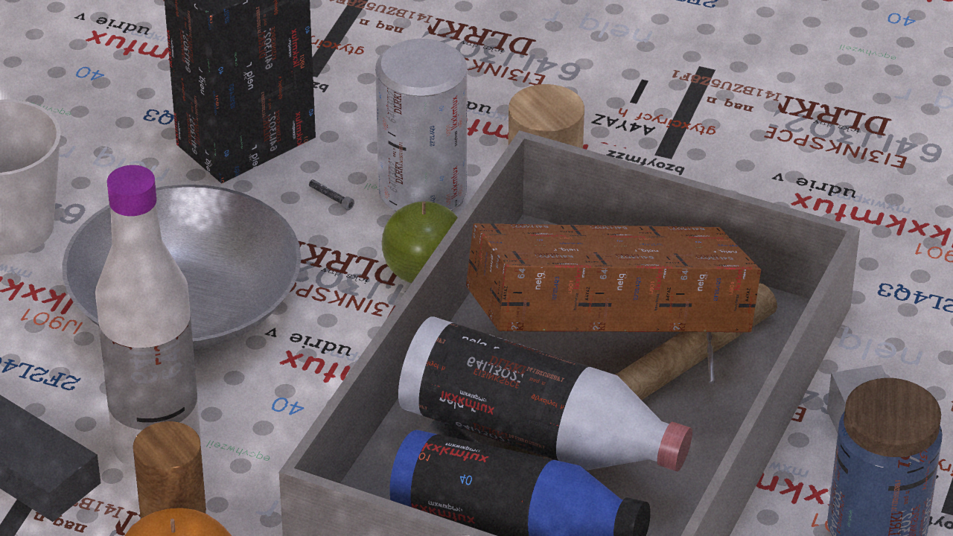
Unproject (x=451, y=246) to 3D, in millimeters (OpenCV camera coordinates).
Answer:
(-17, -15, 2014)

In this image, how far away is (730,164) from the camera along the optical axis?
7.199ft

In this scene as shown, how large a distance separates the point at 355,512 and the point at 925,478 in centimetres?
36.3

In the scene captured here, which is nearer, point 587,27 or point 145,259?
point 145,259

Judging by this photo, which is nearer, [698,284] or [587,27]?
[698,284]

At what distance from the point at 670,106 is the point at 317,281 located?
0.334 m

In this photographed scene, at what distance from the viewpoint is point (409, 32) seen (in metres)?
2.316

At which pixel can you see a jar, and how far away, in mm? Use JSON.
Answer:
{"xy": [885, 461], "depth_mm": 1828}

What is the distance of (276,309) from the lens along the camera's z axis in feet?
6.795

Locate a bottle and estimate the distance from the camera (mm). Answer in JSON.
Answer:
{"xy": [143, 318], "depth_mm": 1857}

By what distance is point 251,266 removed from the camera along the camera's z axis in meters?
2.090

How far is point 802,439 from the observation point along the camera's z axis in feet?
6.479

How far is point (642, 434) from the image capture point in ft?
6.172

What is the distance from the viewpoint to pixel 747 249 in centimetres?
207.2

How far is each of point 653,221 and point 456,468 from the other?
12.76 inches

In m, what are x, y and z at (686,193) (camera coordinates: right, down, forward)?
(0.150, -0.053, 2.064)

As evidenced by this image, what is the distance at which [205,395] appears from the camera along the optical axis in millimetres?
2005

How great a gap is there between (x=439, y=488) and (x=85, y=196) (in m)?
0.454

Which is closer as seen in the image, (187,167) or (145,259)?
(145,259)
